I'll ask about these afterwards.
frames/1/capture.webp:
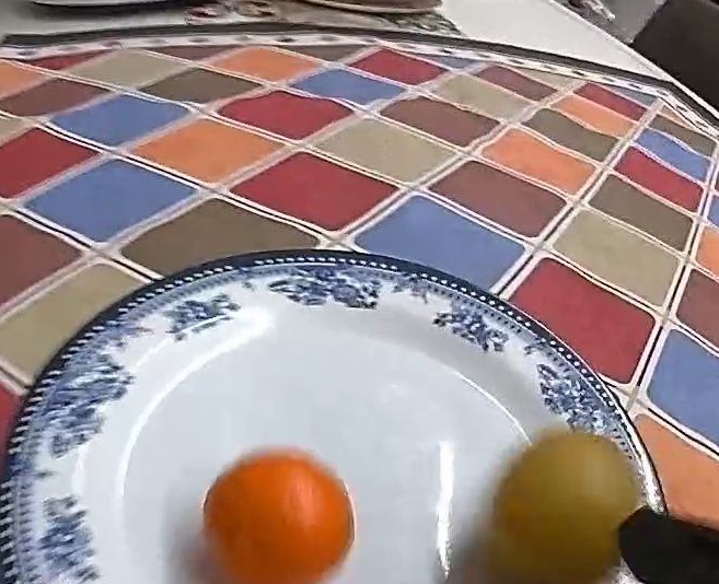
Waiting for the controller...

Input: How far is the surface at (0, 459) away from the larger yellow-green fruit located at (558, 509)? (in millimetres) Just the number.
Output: 163
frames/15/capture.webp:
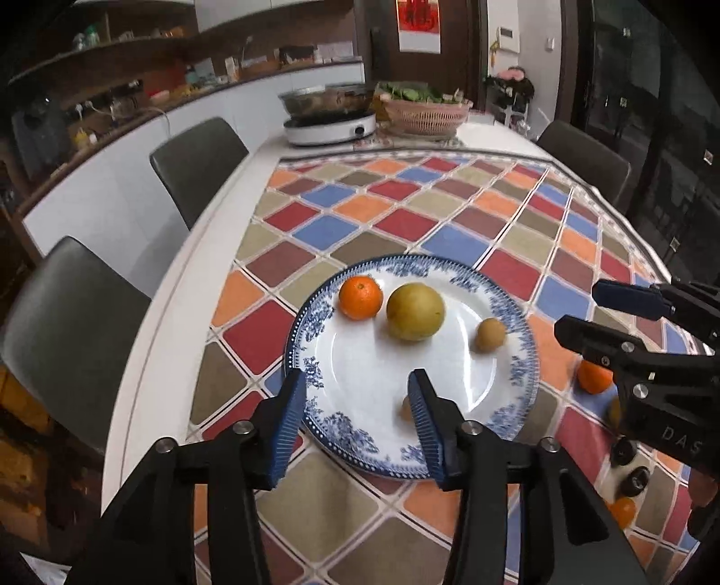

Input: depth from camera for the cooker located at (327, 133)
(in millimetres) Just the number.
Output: 561
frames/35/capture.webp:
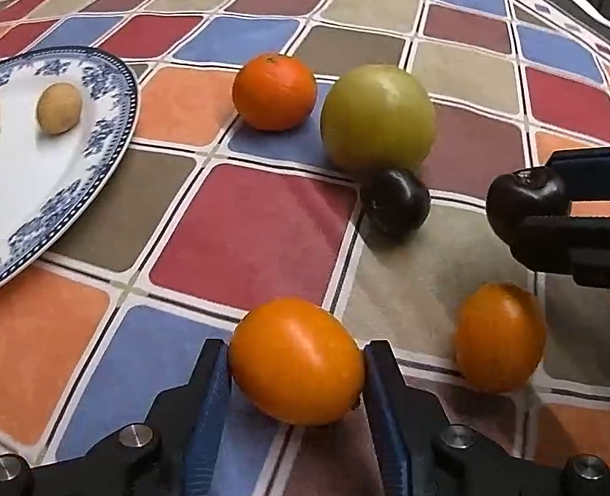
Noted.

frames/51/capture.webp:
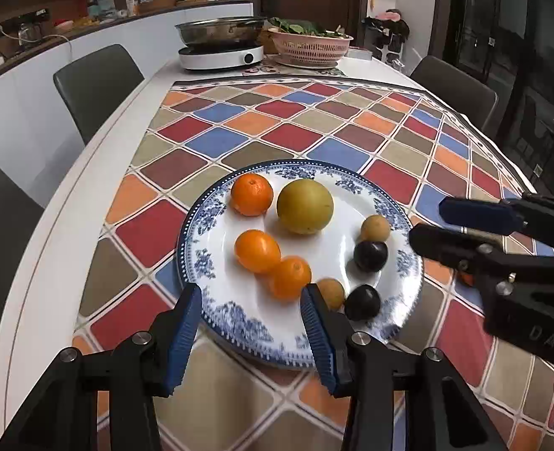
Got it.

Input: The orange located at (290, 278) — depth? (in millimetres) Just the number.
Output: 173
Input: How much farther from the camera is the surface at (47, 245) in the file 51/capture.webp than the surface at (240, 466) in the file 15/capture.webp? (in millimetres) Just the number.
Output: 148
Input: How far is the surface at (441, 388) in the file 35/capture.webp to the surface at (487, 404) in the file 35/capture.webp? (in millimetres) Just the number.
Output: 17
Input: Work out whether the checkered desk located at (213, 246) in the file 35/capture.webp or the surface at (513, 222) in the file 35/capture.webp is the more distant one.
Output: checkered desk located at (213, 246) in the file 35/capture.webp
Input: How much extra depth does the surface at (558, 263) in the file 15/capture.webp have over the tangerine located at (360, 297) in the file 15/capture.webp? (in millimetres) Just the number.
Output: 54
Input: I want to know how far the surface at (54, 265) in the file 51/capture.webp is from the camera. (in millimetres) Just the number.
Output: 193
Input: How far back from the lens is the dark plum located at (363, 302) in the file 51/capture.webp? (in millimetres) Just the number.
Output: 170
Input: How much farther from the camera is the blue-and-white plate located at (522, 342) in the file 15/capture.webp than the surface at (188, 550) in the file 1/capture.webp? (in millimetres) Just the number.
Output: 36
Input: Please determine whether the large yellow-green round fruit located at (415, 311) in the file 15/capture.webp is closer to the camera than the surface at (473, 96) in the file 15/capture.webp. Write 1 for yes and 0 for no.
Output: 1
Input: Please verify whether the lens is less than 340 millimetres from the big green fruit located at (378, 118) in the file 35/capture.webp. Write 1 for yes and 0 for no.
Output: 1
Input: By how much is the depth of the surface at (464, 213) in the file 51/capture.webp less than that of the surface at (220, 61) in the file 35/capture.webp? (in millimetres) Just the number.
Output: 128
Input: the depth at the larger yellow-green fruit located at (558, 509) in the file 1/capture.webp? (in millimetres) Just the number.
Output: 168
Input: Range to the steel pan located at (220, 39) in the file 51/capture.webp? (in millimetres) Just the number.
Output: 529
